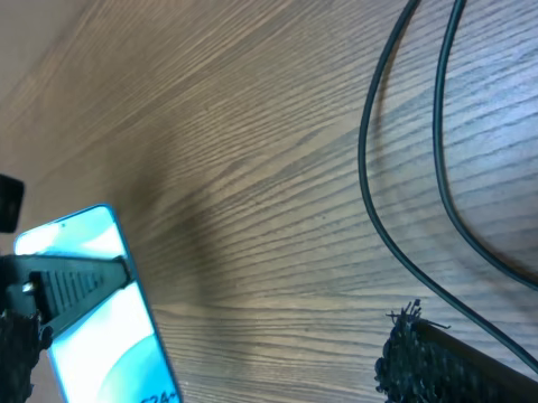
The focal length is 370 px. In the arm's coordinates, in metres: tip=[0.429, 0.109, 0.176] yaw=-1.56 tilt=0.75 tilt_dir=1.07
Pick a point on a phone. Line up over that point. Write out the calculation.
Phone: pixel (109, 356)
Going straight down, the gripper lands at: (394, 234)
Error right in the picture ≈ -0.152 m
Error up in the picture ≈ -0.088 m
Picture right, in the arm's axes = (cos(yaw), sin(yaw)) = (cos(-1.56), sin(-1.56)) = (0.011, -1.000)
Picture up, in the arm's axes = (-sin(yaw), cos(yaw)) = (1.000, 0.011)
Move = error right * picture right + error up * picture up = -0.152 * (0.011, -1.000) + (-0.088) * (1.000, 0.011) = (-0.090, 0.151) m
New position = tip + move = (0.429, 0.109) + (-0.090, 0.151) = (0.339, 0.260) m
Distance to move = sqrt((-0.090)^2 + 0.151^2) = 0.176 m
Lined up already (within 0.02 m)? 0.176 >= 0.02, so no
